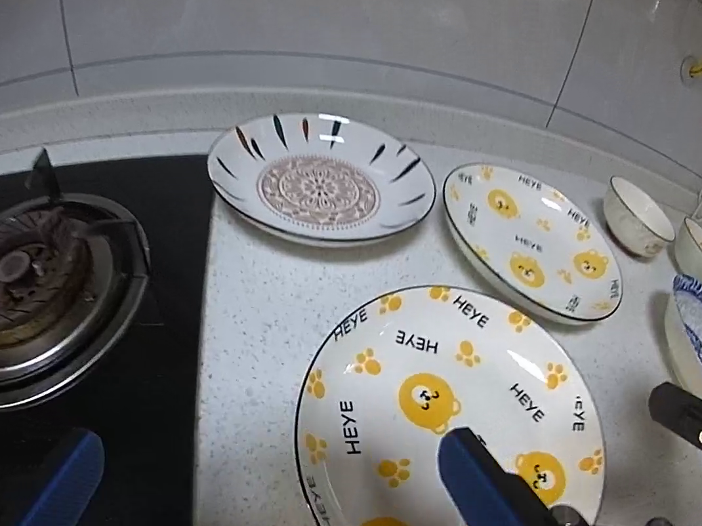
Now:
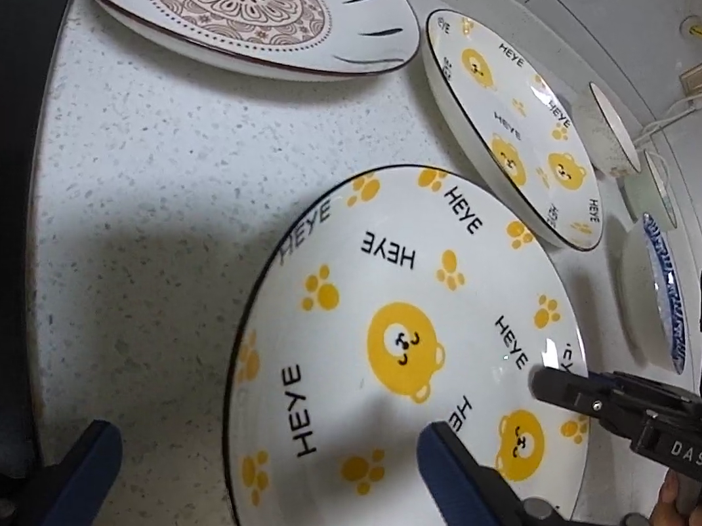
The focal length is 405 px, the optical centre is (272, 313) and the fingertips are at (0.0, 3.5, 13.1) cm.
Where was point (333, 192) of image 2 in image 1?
[368, 305]
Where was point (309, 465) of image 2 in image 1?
[355, 460]
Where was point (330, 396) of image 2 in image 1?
[372, 422]
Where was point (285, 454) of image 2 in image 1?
[339, 449]
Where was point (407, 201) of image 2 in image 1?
[424, 309]
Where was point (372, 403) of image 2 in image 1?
[402, 430]
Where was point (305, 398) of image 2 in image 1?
[355, 421]
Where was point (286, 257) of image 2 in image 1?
[339, 338]
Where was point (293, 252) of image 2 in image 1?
[344, 336]
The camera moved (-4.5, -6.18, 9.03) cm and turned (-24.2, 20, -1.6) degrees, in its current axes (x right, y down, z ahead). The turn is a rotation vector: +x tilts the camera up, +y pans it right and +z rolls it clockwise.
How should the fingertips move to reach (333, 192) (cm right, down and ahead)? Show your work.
Same point in image 1: (368, 305)
Lens distortion: small
With the camera's turn undone = (368, 305) rotated by (24.2, -20, 1.6) degrees = (228, 123)
Disparity in x = 228 - 333 = -105 px
Pixels from centre = 228 - 272 = -44 px
Depth = (focal length * move right - pixels from centre * move ahead) / disparity = (405 * (-4.5) - (-44) * 9.03) / (-105) = (-1822.5 - (-397.32)) / (-105) = -1425.18 / (-105) = 13.6 cm
Right of the camera ~ 2.1 cm
Down from the camera ~ -4.2 cm
Offset = (right, down, depth) - fingertips = (2.1, -4.2, 13.6) - (0.0, 3.5, 13.1) = (2.1, -7.7, 0.5) cm
Between the fingers? no
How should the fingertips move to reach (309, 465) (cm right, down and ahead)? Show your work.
Same point in image 1: (355, 460)
Lens distortion: small
With the camera's turn undone = (355, 460) rotated by (24.2, -20, 1.6) degrees = (208, 281)
Disparity in y = 281 - 465 = -184 px
Pixels from centre = 281 - 313 = -32 px
Depth = (focal length * move down - pixels from centre * move ahead) / disparity = (405 * (-6.18) - (-32) * 9.03) / (-184) = (-2502.9 - (-288.96)) / (-184) = -2213.94 / (-184) = 12.0 cm
Right of the camera ~ 1.2 cm
Down from the camera ~ 4.8 cm
Offset = (right, down, depth) - fingertips = (1.2, 4.8, 12.0) - (0.0, 3.5, 13.1) = (1.2, 1.3, -1.1) cm
Between the fingers? yes
